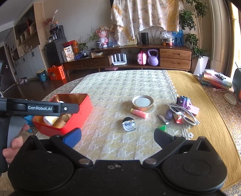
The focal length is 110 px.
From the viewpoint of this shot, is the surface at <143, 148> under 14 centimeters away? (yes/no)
No.
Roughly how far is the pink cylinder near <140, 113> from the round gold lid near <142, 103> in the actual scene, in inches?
I get 1.8 inches.
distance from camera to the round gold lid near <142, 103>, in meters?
Approximately 0.382 meters.
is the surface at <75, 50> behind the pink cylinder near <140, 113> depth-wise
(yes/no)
Yes.
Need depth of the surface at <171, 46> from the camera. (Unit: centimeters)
Approximately 143.1 centimeters.
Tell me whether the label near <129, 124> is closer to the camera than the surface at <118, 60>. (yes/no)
Yes.
